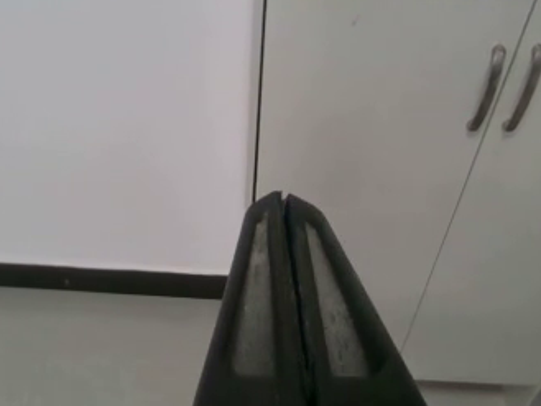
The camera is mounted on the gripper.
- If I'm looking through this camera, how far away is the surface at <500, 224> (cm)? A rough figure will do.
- About 61 cm.
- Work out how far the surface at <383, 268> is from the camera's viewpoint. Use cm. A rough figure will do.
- Somewhere near 65 cm.
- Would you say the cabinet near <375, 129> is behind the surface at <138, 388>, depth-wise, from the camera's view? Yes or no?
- no
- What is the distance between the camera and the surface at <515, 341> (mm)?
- Approximately 744 mm.
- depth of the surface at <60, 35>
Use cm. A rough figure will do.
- About 73 cm from the camera.
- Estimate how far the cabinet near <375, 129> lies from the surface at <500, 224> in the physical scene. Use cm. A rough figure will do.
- Close to 20 cm.
